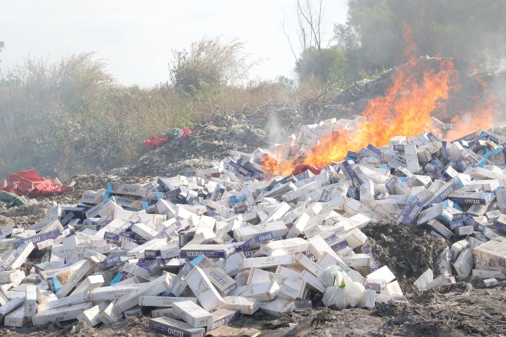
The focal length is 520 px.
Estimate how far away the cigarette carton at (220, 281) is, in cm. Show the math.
Endpoints: (207, 267), (228, 294)
Physical span ≈ 31.4 cm
Span in the image = √((228 - 207)² + (294 - 267)²) = 34 px
Distance from the camera = focal length · physical span / span in the image = 520 · 31.4 / 34 = 480.2 cm
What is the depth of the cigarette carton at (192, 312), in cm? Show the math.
Endpoints: (173, 302), (211, 324)
Physical span ≈ 34.8 cm
Span in the image = √((211 - 173)² + (324 - 302)²) = 44 px
Distance from the camera = focal length · physical span / span in the image = 520 · 34.8 / 44 = 411.3 cm
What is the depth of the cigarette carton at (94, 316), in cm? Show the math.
Endpoints: (76, 318), (108, 303)
Physical span ≈ 30.4 cm
Span in the image = √((108 - 76)² + (318 - 303)²) = 35 px
Distance from the camera = focal length · physical span / span in the image = 520 · 30.4 / 35 = 451.7 cm
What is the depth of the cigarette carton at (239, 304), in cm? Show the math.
Endpoints: (223, 302), (260, 307)
Physical span ≈ 30.7 cm
Span in the image = √((260 - 223)² + (307 - 302)²) = 37 px
Distance from the camera = focal length · physical span / span in the image = 520 · 30.7 / 37 = 431.5 cm
